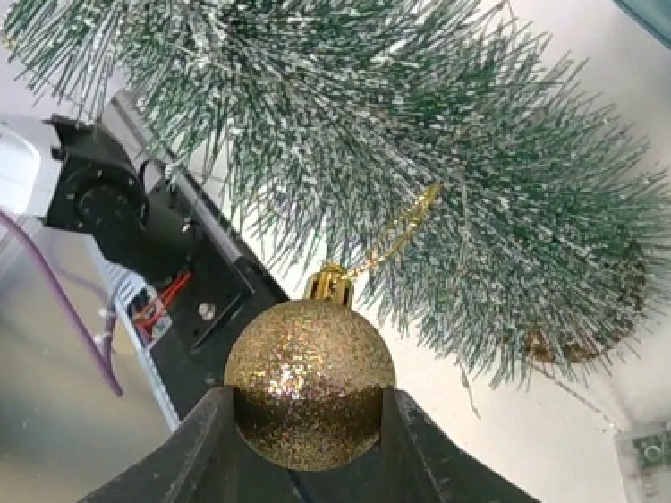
The breadth of the gold glitter ball at [312, 366] is about 3.5 cm.
